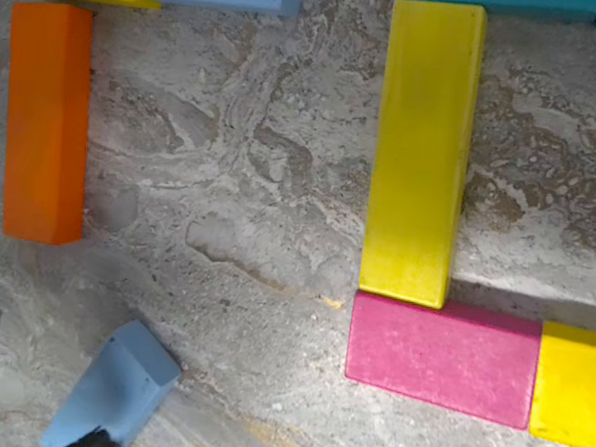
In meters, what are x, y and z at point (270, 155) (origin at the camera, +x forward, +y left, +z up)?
(0.212, 0.009, 0.025)

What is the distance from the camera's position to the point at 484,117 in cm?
17.7

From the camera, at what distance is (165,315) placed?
0.240m

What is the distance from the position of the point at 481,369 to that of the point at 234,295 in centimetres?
9.8

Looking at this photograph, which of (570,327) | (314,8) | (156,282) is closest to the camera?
(570,327)

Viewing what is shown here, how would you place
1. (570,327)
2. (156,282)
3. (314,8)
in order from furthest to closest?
(156,282) > (314,8) > (570,327)

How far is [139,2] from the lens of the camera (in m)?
0.214

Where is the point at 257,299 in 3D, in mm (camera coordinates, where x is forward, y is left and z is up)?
(221, 13, -26)

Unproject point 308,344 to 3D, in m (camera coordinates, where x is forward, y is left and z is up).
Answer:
(0.214, -0.005, -0.041)

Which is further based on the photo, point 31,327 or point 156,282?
point 31,327

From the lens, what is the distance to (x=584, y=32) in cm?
16.1

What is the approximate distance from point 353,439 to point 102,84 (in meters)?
0.165

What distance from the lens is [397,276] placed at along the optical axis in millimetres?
180

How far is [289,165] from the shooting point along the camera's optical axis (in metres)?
0.209

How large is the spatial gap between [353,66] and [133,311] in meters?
0.132

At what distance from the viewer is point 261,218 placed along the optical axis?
21.6 cm

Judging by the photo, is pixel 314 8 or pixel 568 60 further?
pixel 314 8

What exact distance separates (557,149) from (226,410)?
15.5cm

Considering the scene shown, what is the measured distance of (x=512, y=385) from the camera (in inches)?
6.63

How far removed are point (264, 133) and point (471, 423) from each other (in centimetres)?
12.1

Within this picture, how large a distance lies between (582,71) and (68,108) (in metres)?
0.195

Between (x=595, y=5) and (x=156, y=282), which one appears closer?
(x=595, y=5)

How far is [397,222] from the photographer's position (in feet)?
0.584
